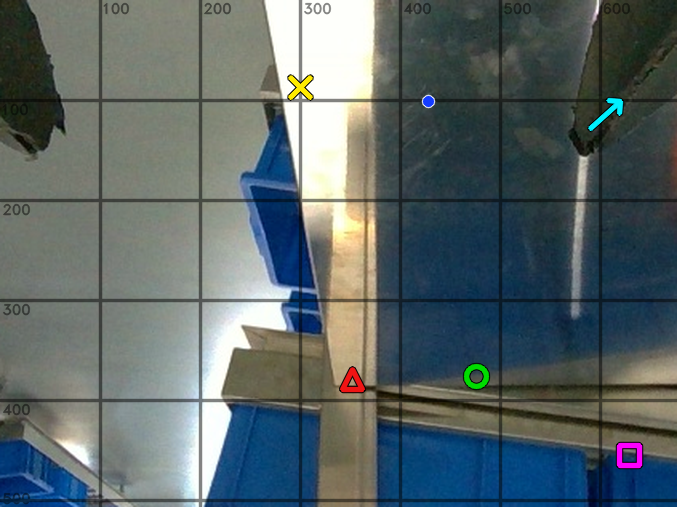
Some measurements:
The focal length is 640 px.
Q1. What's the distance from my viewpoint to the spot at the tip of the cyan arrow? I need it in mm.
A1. 87mm

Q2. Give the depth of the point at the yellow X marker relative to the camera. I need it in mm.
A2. 371mm

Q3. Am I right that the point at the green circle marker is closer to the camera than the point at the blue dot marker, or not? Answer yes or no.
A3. No

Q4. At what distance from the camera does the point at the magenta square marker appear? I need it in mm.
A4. 746mm

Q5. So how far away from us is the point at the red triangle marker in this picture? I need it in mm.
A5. 737mm

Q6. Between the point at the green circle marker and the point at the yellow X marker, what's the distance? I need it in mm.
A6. 453mm

